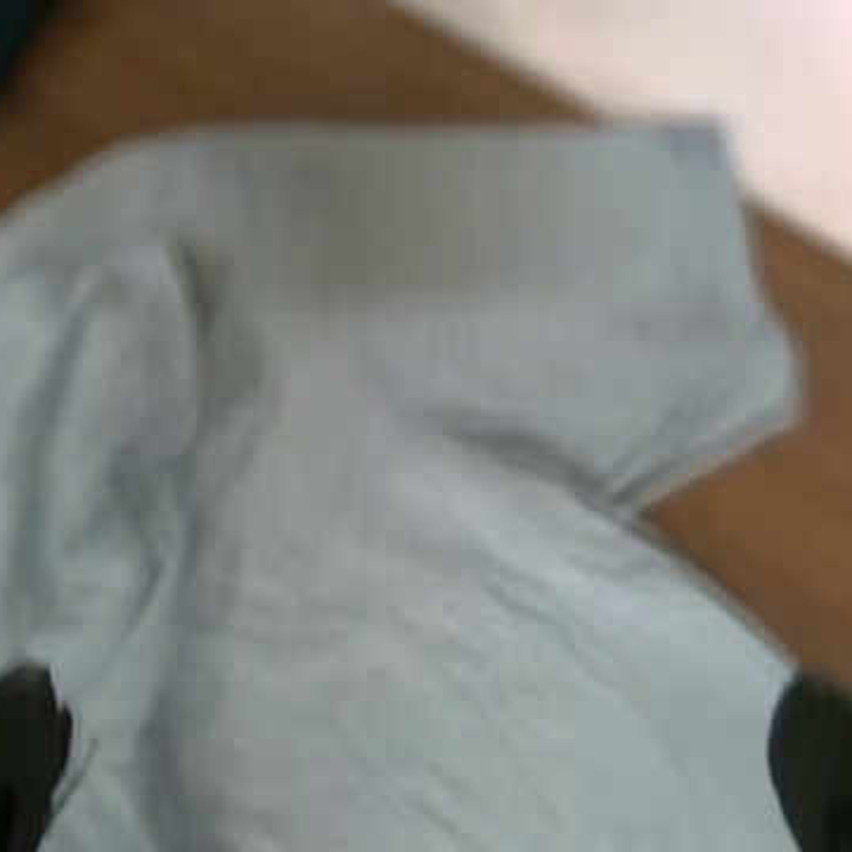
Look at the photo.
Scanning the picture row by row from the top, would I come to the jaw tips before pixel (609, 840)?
Yes.
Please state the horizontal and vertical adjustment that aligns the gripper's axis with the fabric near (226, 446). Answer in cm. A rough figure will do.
The gripper should go 8 cm to the left and 7 cm down.
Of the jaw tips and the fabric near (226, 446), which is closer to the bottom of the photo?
The jaw tips are nearer the bottom of the photo than the fabric near (226, 446).
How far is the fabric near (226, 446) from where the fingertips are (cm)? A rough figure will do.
About 23 cm from the fabric near (226, 446).
